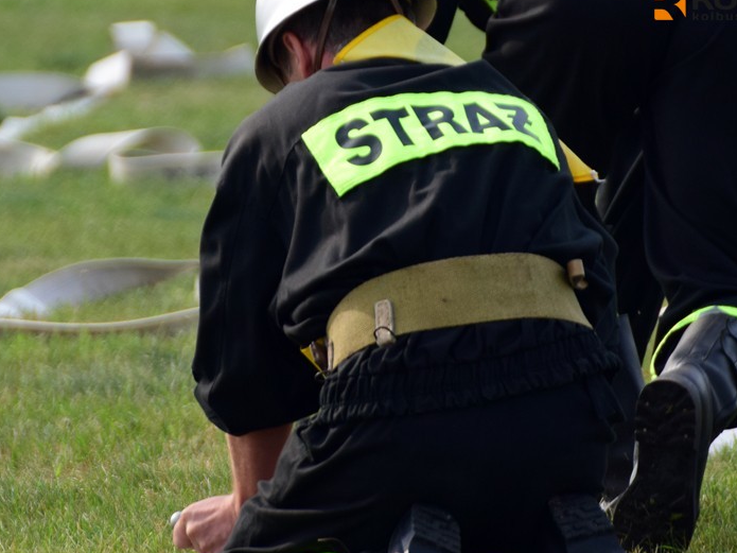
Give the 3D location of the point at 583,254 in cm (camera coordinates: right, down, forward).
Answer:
(42, -4, 594)

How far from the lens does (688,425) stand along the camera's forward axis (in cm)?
683

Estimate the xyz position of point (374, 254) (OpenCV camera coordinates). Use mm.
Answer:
(12, -41, 5582)

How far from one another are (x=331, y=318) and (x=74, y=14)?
156 ft

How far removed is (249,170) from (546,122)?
25.9 inches

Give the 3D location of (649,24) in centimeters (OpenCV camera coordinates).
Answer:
(72, -65, 786)

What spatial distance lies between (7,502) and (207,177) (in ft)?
50.4

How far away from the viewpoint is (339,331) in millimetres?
5711

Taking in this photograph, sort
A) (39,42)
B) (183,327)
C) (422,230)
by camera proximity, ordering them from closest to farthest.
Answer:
1. (422,230)
2. (183,327)
3. (39,42)

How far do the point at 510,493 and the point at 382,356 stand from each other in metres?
0.37

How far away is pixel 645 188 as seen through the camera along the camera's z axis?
8213 millimetres

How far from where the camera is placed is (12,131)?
2985 cm

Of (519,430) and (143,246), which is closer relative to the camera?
(519,430)

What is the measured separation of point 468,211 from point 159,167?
17.7 m

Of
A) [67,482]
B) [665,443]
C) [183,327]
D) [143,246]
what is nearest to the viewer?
[665,443]

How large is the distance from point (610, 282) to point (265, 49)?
2.95 feet

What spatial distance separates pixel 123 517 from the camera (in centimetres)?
789

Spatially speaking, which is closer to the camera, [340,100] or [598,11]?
[340,100]

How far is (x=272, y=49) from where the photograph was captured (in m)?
6.47

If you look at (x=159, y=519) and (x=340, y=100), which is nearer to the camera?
(x=340, y=100)

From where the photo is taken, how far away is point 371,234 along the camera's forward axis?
18.5 feet

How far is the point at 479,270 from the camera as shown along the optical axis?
5610mm

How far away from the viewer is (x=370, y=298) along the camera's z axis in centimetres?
564
